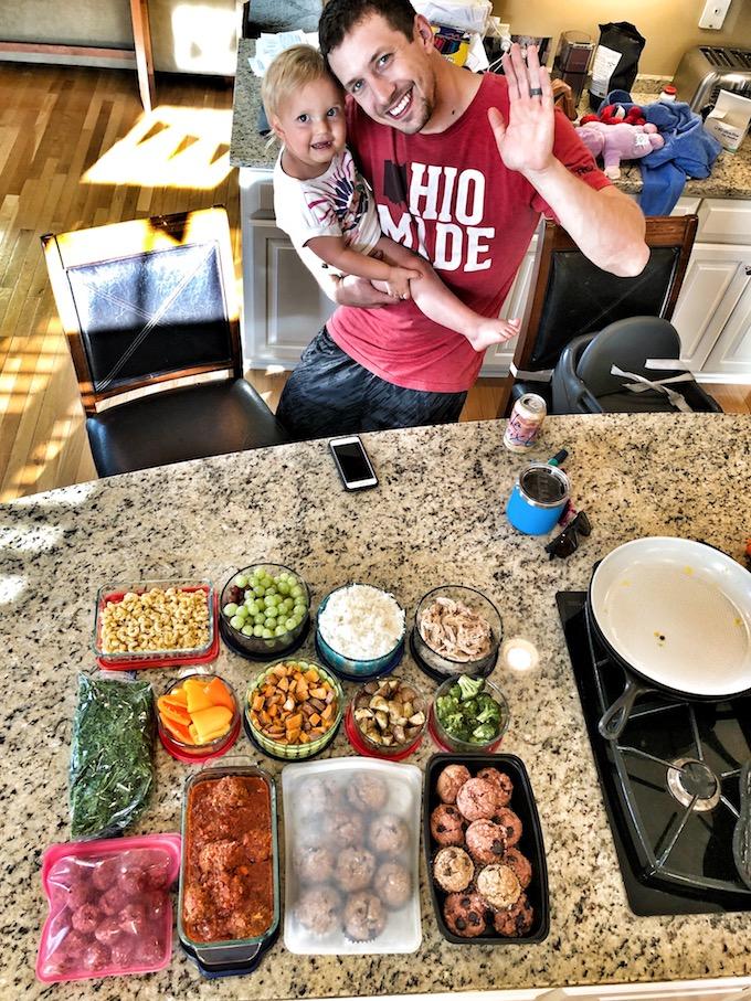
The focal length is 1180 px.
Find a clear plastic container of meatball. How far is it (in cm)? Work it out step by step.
Pixel: (352, 856)
Edges: (350, 757), (352, 954)
Apparent span = sqrt((352 - 350)^2 + (954 - 757)^2) = 197 px
True span: about 25.7 cm
Depth = focal length * true span / apparent span = 1180 * 25.7 / 197 = 153.9 cm
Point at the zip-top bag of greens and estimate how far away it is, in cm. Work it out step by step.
Pixel: (110, 754)
Edges: (101, 837), (118, 678)
Apparent span = sqrt((118 - 101)^2 + (837 - 678)^2) = 160 px
True span: about 22.0 cm
Depth = focal length * true span / apparent span = 1180 * 22.0 / 160 = 162.2 cm
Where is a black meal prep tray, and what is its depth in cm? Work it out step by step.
Pixel: (525, 844)
Edges: (469, 754), (518, 944)
Apparent span = sqrt((518 - 469)^2 + (944 - 754)^2) = 196 px
True span: about 26.4 cm
Depth = focal length * true span / apparent span = 1180 * 26.4 / 196 = 158.9 cm
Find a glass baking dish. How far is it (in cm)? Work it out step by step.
Pixel: (229, 945)
Edges: (226, 962), (231, 759)
Apparent span = sqrt((231 - 226)^2 + (962 - 759)^2) = 203 px
True span: about 25.4 cm
Depth = focal length * true span / apparent span = 1180 * 25.4 / 203 = 147.6 cm
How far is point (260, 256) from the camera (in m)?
3.021
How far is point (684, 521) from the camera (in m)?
2.038
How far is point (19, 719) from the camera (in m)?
1.684
